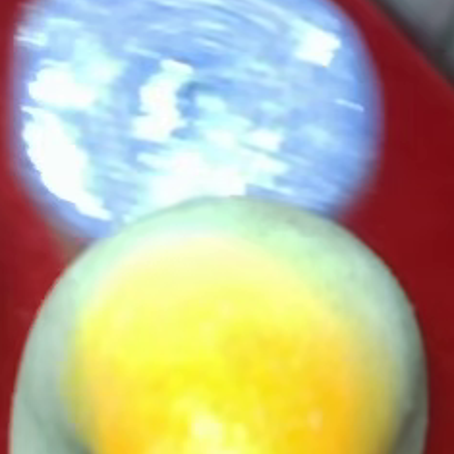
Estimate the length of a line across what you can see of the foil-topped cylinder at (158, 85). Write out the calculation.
Actual span ≈ 6.4 cm
Opposite edges: (13, 101), (367, 63)
Span in the image = √((367 - 13)² + (101 - 63)²) = 356 px
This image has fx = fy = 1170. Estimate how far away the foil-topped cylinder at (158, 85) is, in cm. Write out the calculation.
Distance from the camera = focal length · actual span / span in the image = 1170 · 6.4 / 356 = 21.0 cm
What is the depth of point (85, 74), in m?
0.208
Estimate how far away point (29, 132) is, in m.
0.207
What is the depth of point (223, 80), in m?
0.209
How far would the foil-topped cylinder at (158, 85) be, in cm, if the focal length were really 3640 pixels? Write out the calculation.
Distance from the camera = focal length · actual span / span in the image = 3640 · 6.4 / 356 = 65.4 cm
